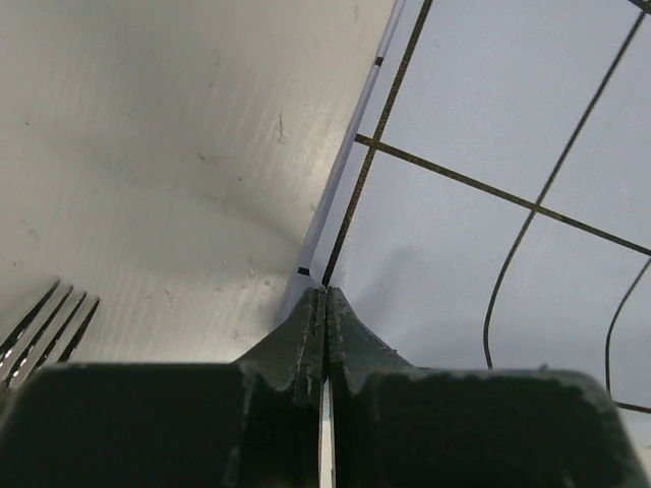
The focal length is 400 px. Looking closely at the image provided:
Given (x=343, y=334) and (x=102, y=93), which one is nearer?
(x=343, y=334)

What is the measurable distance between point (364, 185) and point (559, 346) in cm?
14.8

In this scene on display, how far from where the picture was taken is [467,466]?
0.093 feet

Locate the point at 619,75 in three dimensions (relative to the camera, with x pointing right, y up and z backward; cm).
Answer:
(11.7, 6.9, -15.7)

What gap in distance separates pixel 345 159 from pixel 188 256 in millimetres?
69

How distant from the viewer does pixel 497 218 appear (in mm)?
173

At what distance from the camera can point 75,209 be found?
0.441 feet

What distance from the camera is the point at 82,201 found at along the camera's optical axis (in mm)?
134

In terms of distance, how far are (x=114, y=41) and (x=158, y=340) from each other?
10.7cm

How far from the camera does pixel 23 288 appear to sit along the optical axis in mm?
141

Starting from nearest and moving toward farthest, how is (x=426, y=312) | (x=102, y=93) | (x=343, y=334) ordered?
(x=343, y=334) → (x=102, y=93) → (x=426, y=312)

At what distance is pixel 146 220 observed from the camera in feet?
0.462

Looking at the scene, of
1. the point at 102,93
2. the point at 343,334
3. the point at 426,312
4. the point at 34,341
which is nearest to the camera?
the point at 343,334

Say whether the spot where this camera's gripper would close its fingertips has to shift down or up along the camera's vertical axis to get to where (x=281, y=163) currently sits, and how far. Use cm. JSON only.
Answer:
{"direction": "up", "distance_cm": 4.8}

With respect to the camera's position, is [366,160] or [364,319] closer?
[366,160]

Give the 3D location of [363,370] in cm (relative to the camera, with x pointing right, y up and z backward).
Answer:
(0.7, -2.3, -7.4)

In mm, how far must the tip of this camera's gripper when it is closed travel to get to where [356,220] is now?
33

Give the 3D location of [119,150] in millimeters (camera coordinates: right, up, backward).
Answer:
(-68, 32, -130)

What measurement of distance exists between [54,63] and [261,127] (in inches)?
2.50

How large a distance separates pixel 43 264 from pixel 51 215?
0.019 m

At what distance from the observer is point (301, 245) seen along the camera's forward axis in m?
0.157

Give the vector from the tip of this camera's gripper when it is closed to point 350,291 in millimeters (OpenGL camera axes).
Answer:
(10, 0, -21)

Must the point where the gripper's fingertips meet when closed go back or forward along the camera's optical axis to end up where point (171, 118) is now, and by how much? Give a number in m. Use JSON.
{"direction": "back", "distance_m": 0.019}

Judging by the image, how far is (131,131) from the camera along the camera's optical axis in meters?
0.129

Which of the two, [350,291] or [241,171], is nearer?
[241,171]

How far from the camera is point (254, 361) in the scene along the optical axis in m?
0.079

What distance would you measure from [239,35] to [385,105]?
0.177 feet
